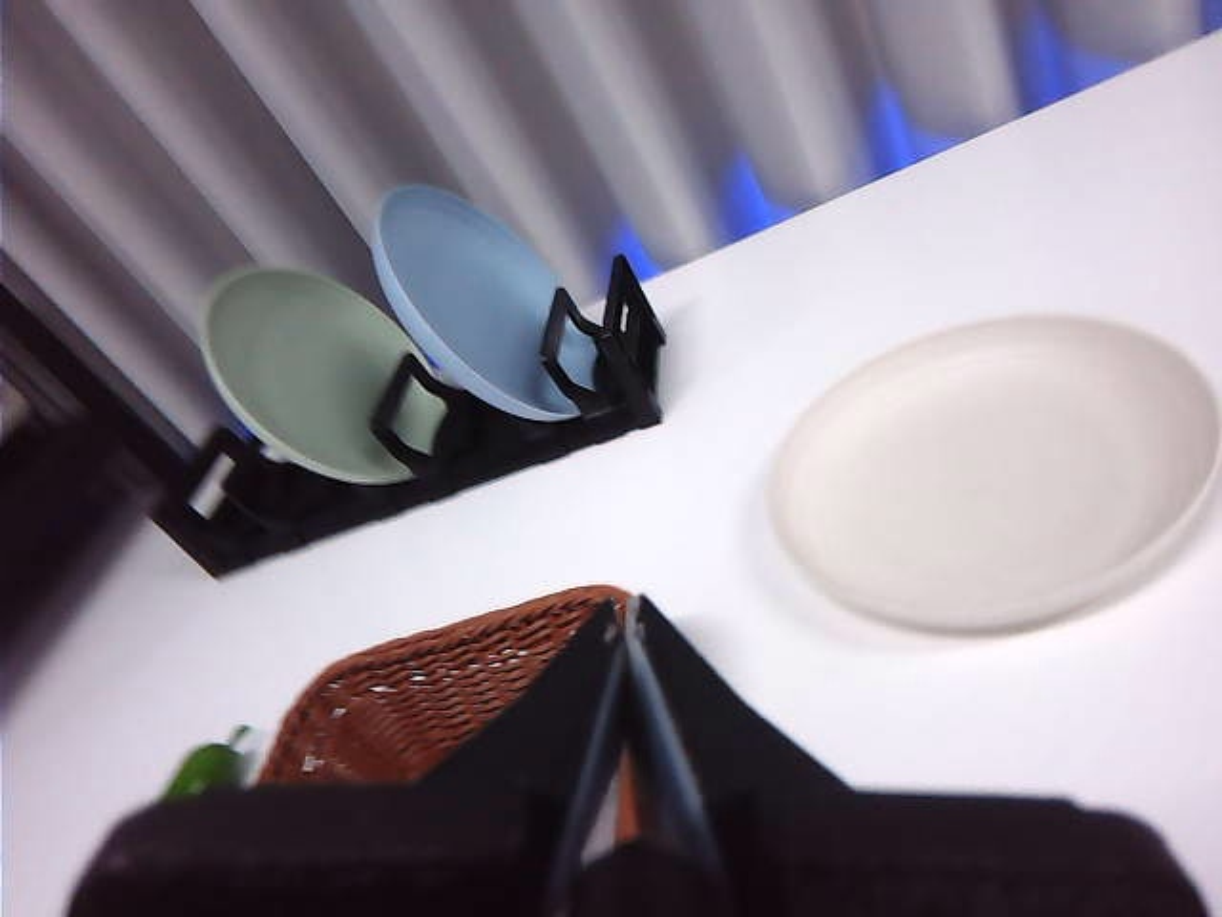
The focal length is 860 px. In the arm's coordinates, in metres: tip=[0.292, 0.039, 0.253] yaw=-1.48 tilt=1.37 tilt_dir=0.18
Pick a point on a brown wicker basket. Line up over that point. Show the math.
Brown wicker basket: pixel (396, 705)
Where the gripper would land: below the image
Offset right in the image: about -0.196 m
Offset up in the image: about 0.184 m
Image right, in the arm's axes = (cos(yaw), sin(yaw)) = (cos(-1.48), sin(-1.48)) = (0.091, -0.996)
Image up, in the arm's axes = (-sin(yaw), cos(yaw)) = (0.996, 0.091)
Move = offset right * image right + offset up * image up = -0.196 * (0.091, -0.996) + 0.184 * (0.996, 0.091) = (0.165, 0.212) m
New position = tip + move = (0.292, 0.039) + (0.165, 0.212) = (0.457, 0.251) m
Distance to move = sqrt(0.165^2 + 0.212^2) = 0.269 m
Lined up already (within 0.02 m)? 0.269 >= 0.02, so no
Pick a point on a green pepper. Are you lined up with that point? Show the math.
Green pepper: pixel (214, 765)
Where the gripper would land: below the image
Offset right in the image: about -0.310 m
Offset up in the image: about 0.188 m
Image right, in the arm's axes = (cos(yaw), sin(yaw)) = (cos(-1.48), sin(-1.48)) = (0.091, -0.996)
Image up, in the arm's axes = (-sin(yaw), cos(yaw)) = (0.996, 0.091)
Move = offset right * image right + offset up * image up = -0.310 * (0.091, -0.996) + 0.188 * (0.996, 0.091) = (0.159, 0.326) m
New position = tip + move = (0.292, 0.039) + (0.159, 0.326) = (0.451, 0.365) m
Distance to move = sqrt(0.159^2 + 0.326^2) = 0.363 m
Lined up (within 0.02 m)? 0.363 >= 0.02, so no
